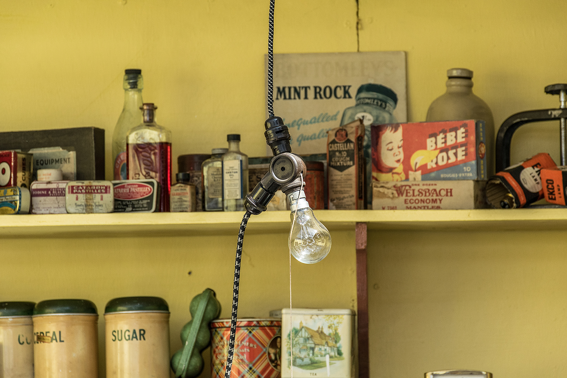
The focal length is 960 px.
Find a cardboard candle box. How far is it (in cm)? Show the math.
Position in the image: (429, 151)
Edge pixels: (372, 152), (485, 149)
Apparent span = sqrt((485 - 372)^2 + (152 - 149)^2) = 113 px
True span ≈ 19.3 cm
Distance from the camera = focal length * true span / apparent span = 960 * 19.3 / 113 = 164.0 cm
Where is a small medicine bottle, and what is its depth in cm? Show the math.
Position in the image: (234, 176)
Edge pixels: (234, 134), (234, 211)
Apparent span = 211 - 134 = 77 px
True span ≈ 13.3 cm
Distance from the camera = focal length * true span / apparent span = 960 * 13.3 / 77 = 165.8 cm
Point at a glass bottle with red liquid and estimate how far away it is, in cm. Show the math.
Position in the image: (151, 153)
Edge pixels: (142, 106), (161, 210)
Apparent span = sqrt((161 - 142)^2 + (210 - 106)^2) = 106 px
True span ≈ 18.7 cm
Distance from the camera = focal length * true span / apparent span = 960 * 18.7 / 106 = 169.4 cm
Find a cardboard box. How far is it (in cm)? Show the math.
Position in the image: (430, 195)
Edge pixels: (373, 195), (484, 194)
Apparent span = sqrt((484 - 373)^2 + (195 - 194)^2) = 111 px
True span ≈ 19.0 cm
Distance from the camera = focal length * true span / apparent span = 960 * 19.0 / 111 = 164.3 cm
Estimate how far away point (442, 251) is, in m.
1.835
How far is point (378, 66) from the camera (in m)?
1.860
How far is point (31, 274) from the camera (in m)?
1.869
